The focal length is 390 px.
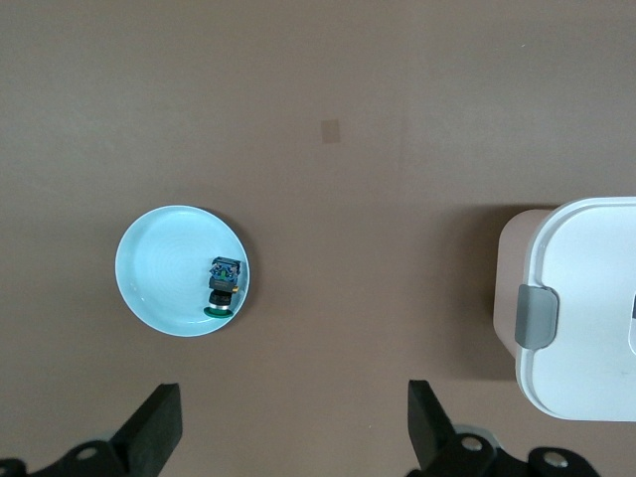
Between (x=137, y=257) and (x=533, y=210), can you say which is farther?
(x=137, y=257)

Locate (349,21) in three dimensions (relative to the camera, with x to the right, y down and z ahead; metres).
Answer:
(0.036, -0.279, 0.482)

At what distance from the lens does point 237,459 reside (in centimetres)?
59.6

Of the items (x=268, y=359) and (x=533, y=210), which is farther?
(x=268, y=359)

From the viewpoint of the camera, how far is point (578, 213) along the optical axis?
365 mm

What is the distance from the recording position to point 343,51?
489mm

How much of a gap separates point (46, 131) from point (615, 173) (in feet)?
2.507

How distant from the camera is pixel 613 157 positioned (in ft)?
1.652

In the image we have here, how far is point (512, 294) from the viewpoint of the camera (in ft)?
1.422

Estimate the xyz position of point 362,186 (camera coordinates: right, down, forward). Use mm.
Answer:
(55, -76, 518)

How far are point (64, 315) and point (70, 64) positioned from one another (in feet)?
1.146

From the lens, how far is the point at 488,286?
53.8 centimetres

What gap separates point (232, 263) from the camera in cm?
51.7

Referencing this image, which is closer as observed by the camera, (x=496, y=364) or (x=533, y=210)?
(x=533, y=210)

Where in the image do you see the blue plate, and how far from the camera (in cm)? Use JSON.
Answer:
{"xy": [160, 269], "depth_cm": 54.2}

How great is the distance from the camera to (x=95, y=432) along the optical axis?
593mm

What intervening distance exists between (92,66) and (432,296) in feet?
1.807

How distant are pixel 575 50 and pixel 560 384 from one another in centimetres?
40.6
